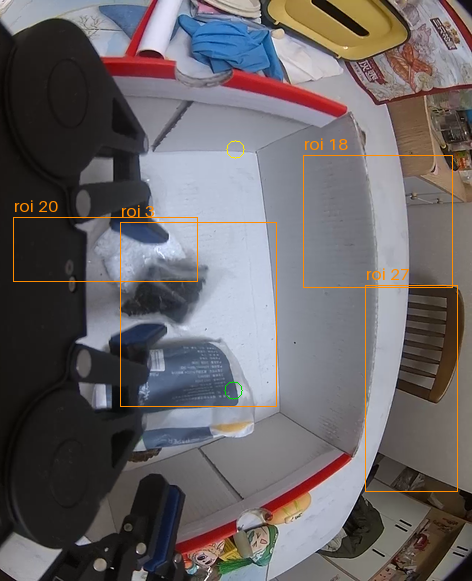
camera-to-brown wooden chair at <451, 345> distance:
69 centimeters
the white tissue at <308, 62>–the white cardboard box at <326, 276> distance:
28 centimeters
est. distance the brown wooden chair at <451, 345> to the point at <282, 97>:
102 centimeters
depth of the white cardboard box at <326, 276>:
19 centimeters
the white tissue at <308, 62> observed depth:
24 centimeters
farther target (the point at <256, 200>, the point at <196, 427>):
the point at <256, 200>
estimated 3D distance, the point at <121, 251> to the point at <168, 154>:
9 centimeters
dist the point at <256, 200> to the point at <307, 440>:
23 centimeters
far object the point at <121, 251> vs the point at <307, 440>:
the point at <307, 440>
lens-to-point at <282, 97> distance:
12 centimeters
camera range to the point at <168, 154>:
19 centimeters
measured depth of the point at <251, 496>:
16 centimeters
